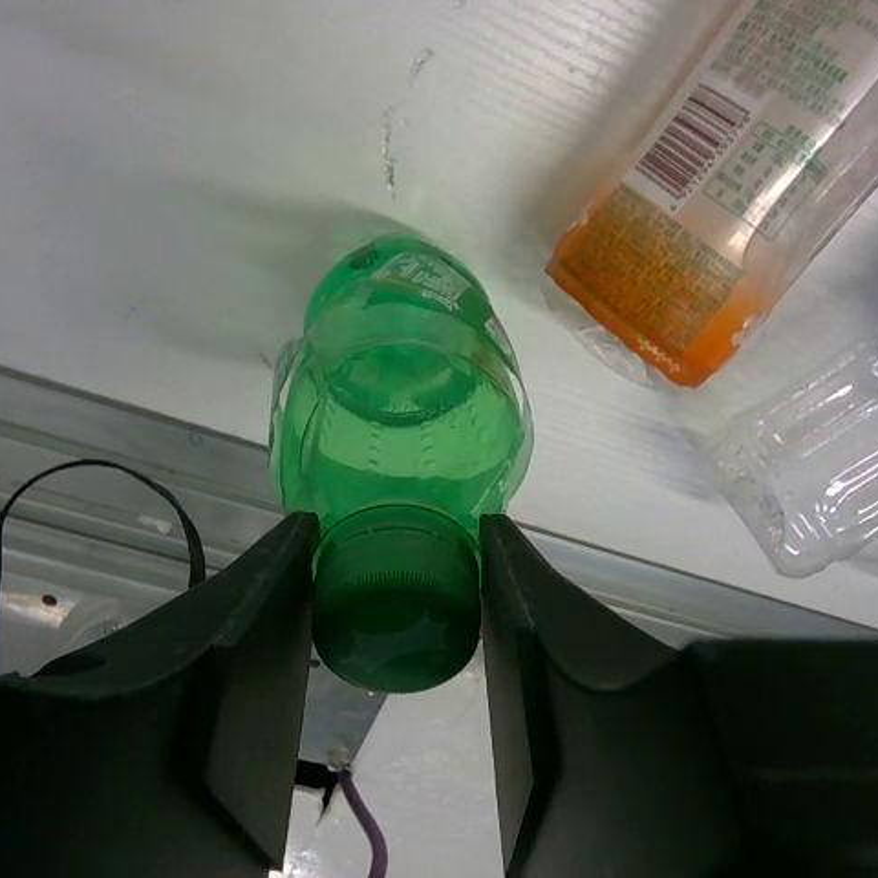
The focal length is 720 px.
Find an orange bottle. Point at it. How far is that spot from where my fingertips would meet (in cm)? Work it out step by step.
Where the fingertips would meet: at (397, 527), depth ≈ 14.9 cm
Orange bottle: at (813, 92), depth ≈ 17.2 cm
Forward = object depth − fingertip depth = 17.2 − 14.9 = 2.3 cm
Right of the fingertips ≈ 10.0 cm
Down from the fingertips ≈ -10.3 cm
Straight-line distance = √(forward² + right² + down²) = √(2.3² + 10.0² + (-10.3)²) = 14.5 cm
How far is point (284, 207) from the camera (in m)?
0.238
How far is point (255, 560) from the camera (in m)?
0.112
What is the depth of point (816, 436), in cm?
28.5
